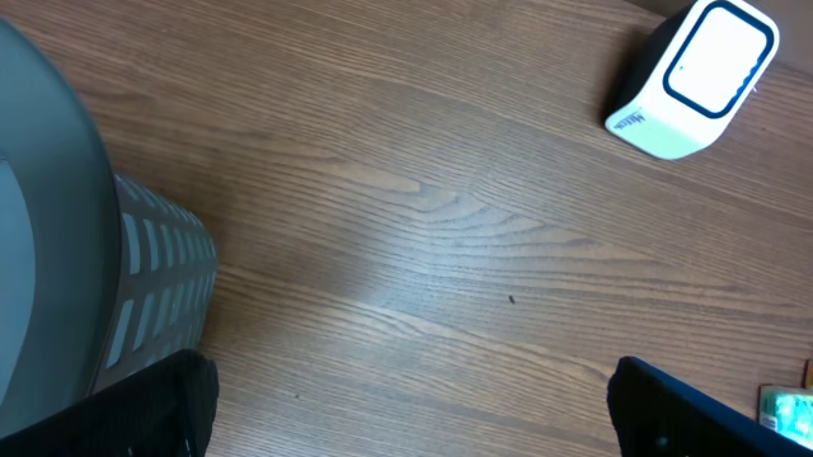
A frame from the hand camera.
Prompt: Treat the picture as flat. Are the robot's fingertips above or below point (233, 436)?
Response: Above.

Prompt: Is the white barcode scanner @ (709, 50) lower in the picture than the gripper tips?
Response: No.

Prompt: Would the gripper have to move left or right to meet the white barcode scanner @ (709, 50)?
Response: Right.

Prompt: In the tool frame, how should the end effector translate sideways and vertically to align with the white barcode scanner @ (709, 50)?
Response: Right by 263 mm, up by 56 mm.

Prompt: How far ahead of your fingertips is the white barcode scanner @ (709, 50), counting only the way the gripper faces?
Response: Approx. 319 mm.

